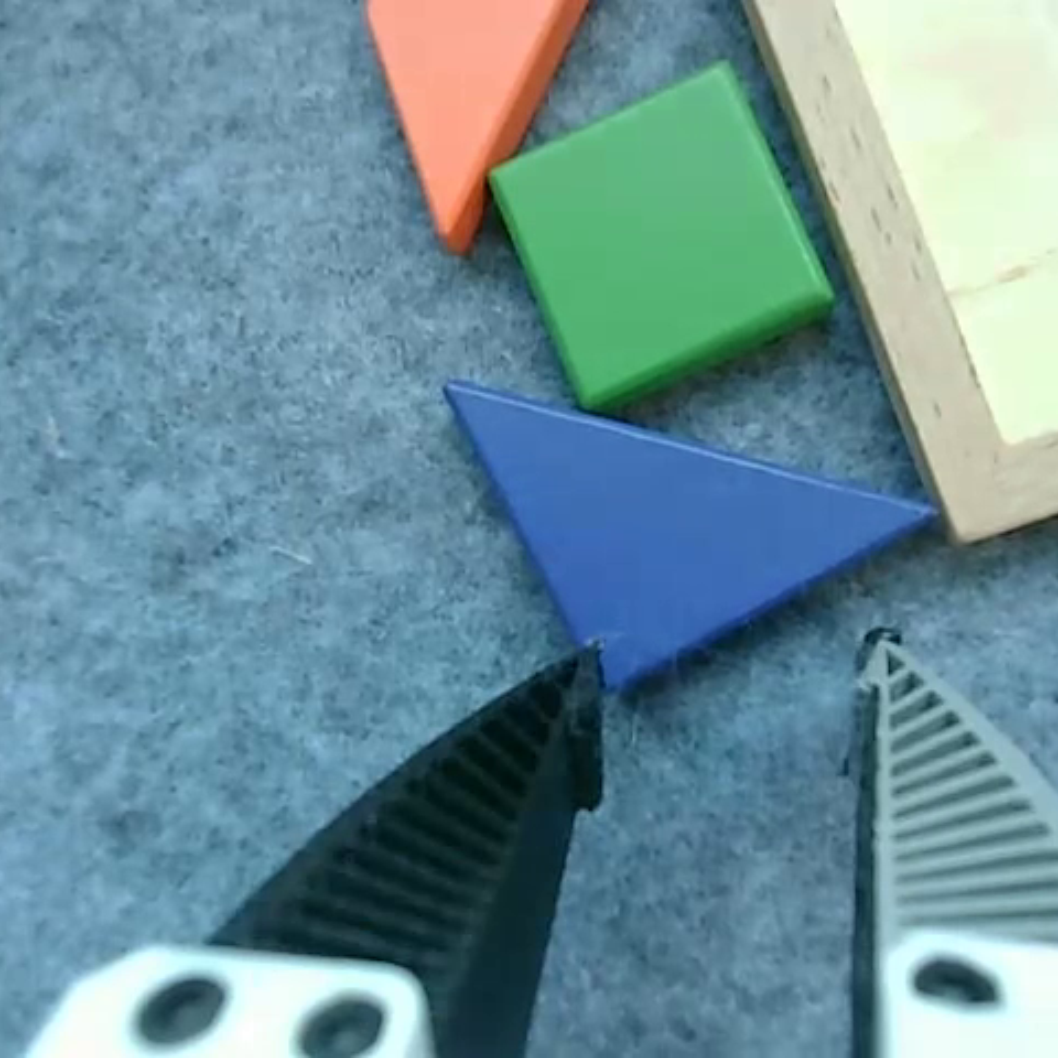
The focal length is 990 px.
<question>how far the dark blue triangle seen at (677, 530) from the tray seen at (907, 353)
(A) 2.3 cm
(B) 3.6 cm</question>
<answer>B</answer>
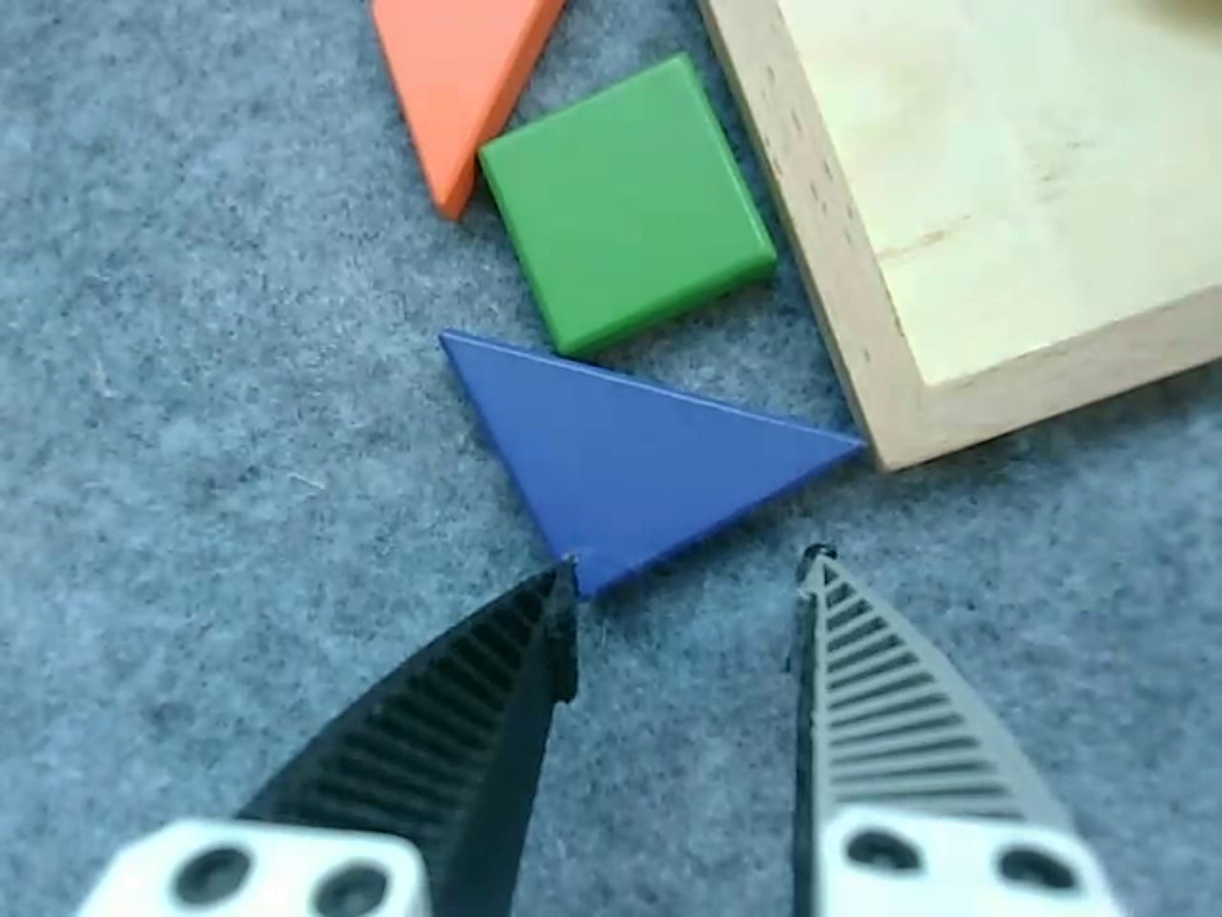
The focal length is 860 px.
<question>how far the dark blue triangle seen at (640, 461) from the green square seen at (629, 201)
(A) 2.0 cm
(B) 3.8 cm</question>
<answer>B</answer>
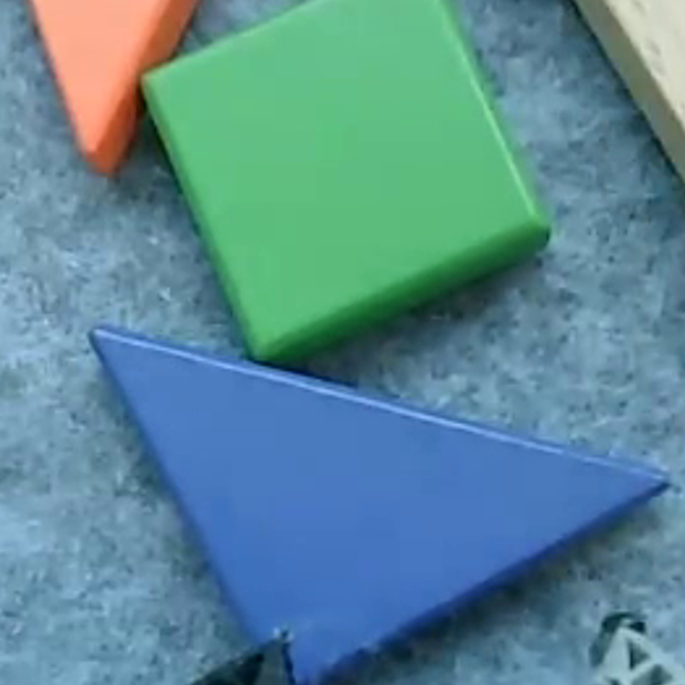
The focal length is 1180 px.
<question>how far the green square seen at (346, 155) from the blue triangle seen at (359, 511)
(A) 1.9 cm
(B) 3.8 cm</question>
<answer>B</answer>
